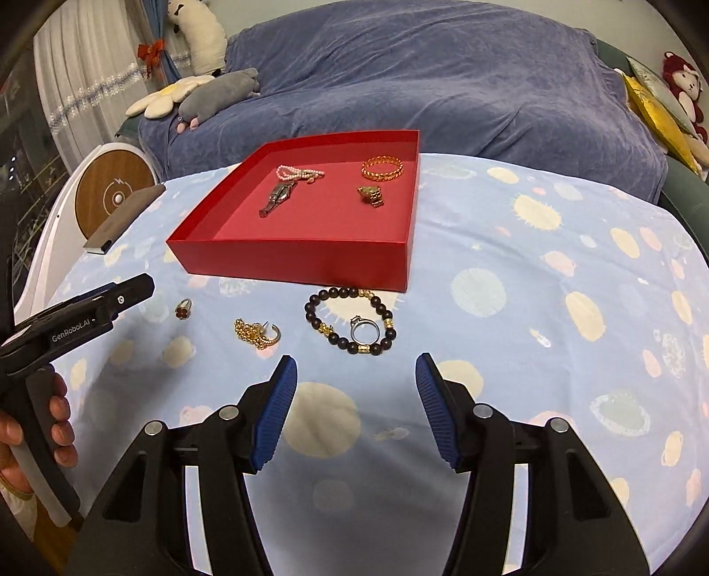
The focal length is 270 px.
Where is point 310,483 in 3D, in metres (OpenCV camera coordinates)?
(-0.026, 0.114, 0.128)

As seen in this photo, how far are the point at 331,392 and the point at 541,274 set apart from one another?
20.1 centimetres

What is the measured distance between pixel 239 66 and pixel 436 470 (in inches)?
71.30

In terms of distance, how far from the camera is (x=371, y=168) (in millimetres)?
351

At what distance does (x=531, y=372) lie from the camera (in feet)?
0.497

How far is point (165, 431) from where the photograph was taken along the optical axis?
60 mm

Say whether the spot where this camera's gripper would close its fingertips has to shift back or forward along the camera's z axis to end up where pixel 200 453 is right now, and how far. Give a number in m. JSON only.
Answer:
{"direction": "back", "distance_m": 0.074}

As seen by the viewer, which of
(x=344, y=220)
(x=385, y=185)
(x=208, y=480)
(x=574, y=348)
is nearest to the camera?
(x=208, y=480)

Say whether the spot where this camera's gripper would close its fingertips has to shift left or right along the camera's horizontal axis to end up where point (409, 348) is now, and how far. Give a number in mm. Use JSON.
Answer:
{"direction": "right", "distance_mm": 36}

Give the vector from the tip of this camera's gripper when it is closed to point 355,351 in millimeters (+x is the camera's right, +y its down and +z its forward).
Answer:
(-1, 7, 53)

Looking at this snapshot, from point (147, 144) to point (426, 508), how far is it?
59.29 inches

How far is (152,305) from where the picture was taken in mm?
243

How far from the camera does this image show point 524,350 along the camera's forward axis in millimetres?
163

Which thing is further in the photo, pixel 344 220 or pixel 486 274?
pixel 344 220

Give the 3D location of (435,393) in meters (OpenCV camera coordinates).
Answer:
(0.029, 0.038, 0.091)

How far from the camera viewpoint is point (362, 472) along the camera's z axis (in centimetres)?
13.0

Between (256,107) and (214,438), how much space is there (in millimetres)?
1129

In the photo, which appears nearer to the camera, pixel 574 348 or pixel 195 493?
pixel 195 493

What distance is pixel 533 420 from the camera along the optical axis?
0.131 metres

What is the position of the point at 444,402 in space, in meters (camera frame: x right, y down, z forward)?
(0.030, 0.038, 0.082)

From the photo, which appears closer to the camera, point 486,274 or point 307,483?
point 307,483

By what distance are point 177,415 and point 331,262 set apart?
17.2 cm

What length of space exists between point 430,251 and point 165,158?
1.319 metres

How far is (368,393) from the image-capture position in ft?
0.537

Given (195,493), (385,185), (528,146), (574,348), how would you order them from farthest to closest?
(528,146) → (385,185) → (574,348) → (195,493)

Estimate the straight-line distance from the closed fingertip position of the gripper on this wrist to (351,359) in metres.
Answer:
0.053

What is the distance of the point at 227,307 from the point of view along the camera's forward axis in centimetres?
22.7
